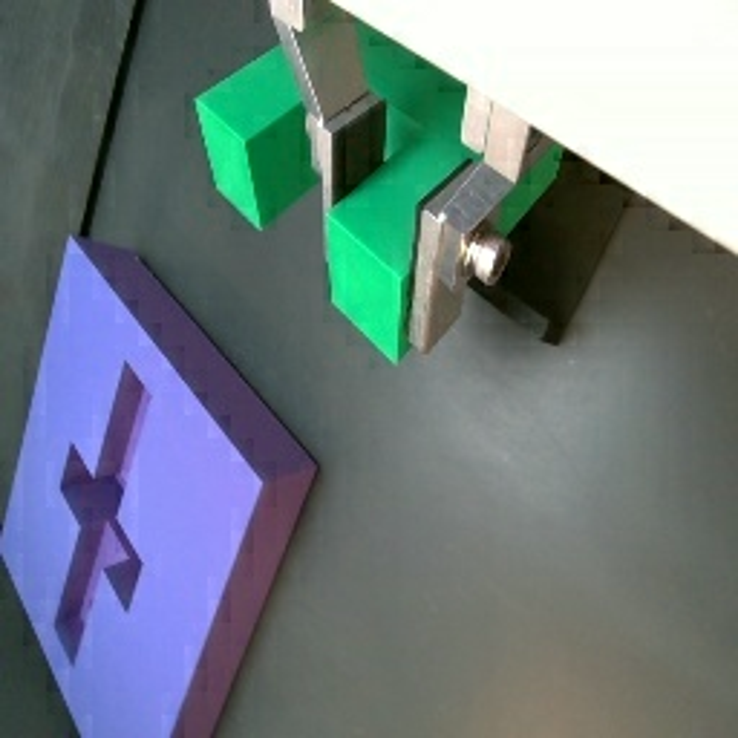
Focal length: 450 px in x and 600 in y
**Who is nearer to the camera, the point at (335, 341) or the point at (652, 618)?**
the point at (652, 618)

**Say how much deeper the point at (136, 335) sits than the point at (687, 85). No need to be exact.**
24cm

**Does the point at (102, 90) appear deeper in the image than the point at (358, 255)? Yes or no?**
yes

**Give me the range from the camera to the point at (696, 684). No need to be exact.**
19cm

**Please compute the straight-line distance between the point at (102, 90) and the point at (335, 341). No need to be exact.**
29cm

**Find the real distance, not the image one, between the point at (696, 684) and the point at (136, 335). No need to be exact.**
33cm

